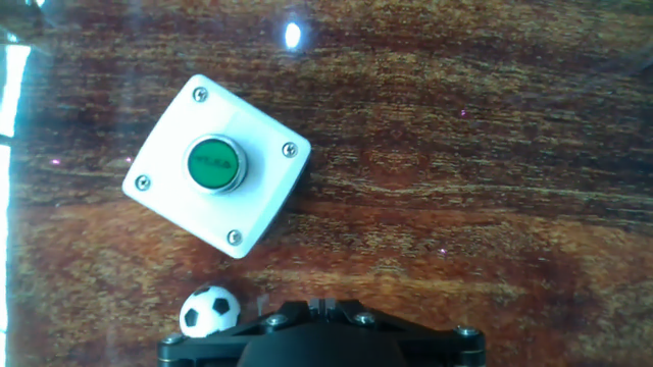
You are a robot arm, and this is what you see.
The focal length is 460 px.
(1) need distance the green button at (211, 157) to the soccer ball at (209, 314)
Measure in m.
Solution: around 0.101 metres
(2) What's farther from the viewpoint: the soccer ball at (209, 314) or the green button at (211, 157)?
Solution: the soccer ball
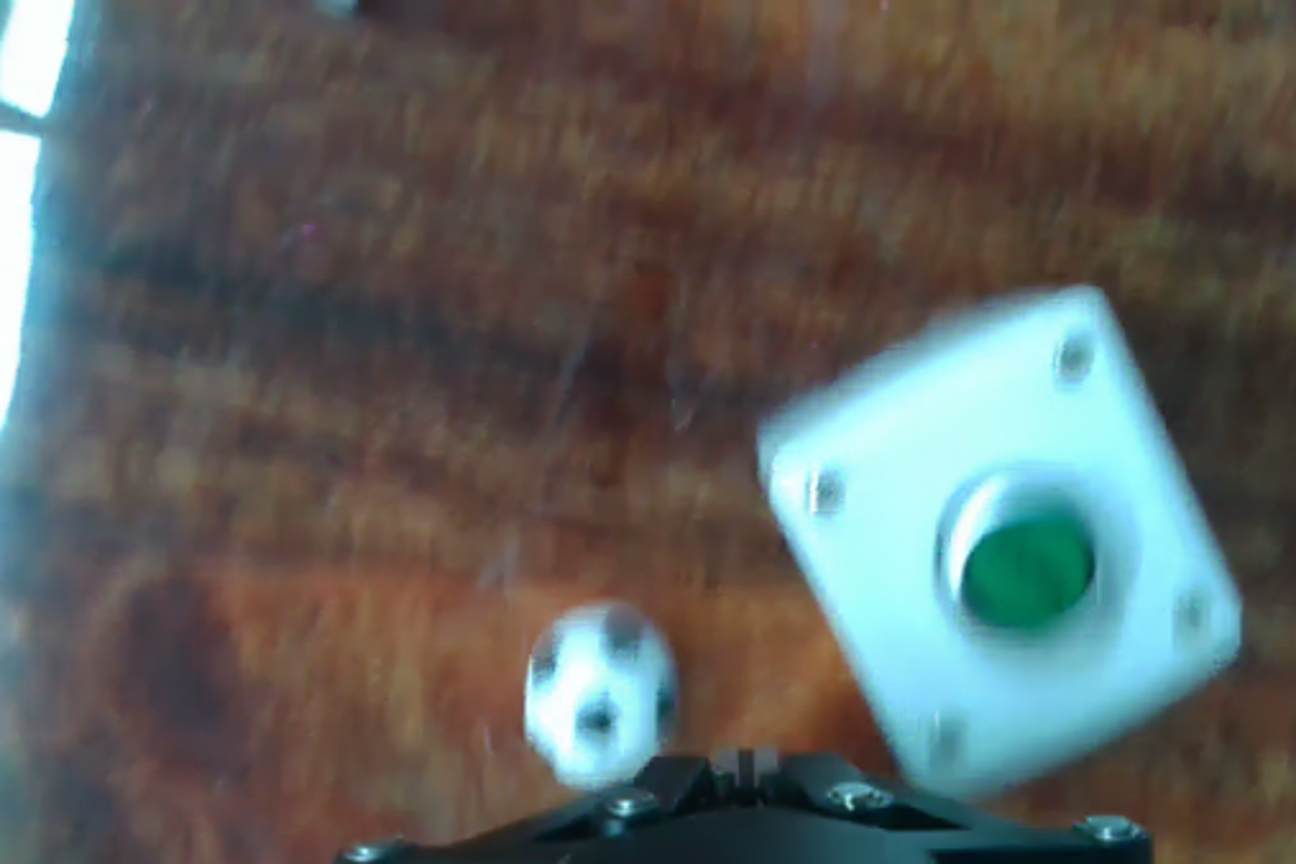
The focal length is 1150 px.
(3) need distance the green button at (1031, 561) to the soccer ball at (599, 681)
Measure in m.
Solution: around 0.130 metres
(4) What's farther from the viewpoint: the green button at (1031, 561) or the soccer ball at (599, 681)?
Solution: the soccer ball
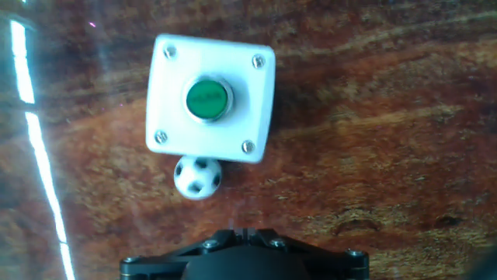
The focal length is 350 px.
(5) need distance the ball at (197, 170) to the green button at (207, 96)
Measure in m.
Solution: around 0.068 metres
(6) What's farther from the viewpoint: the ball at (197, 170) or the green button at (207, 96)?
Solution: the ball
